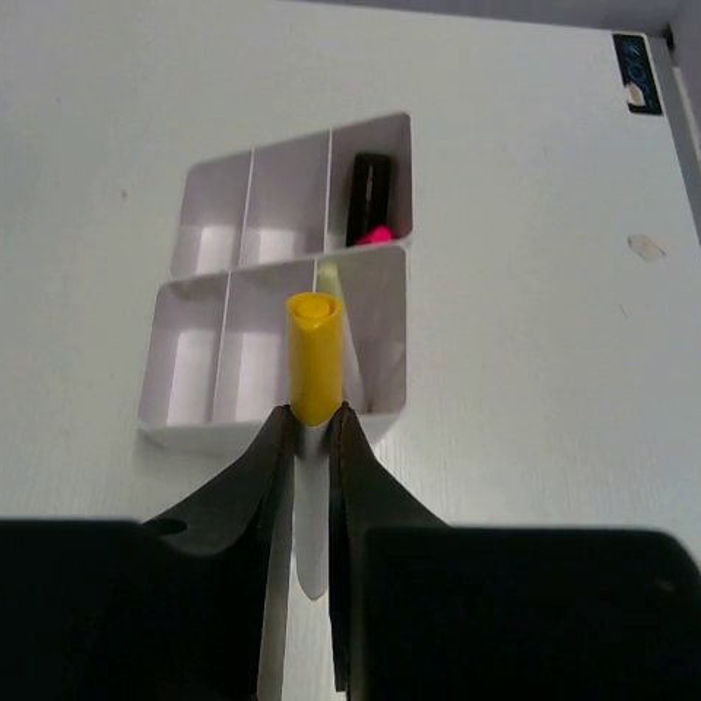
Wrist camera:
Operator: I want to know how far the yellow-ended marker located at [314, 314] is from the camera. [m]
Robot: 0.122
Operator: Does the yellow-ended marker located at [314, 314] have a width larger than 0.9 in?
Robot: No
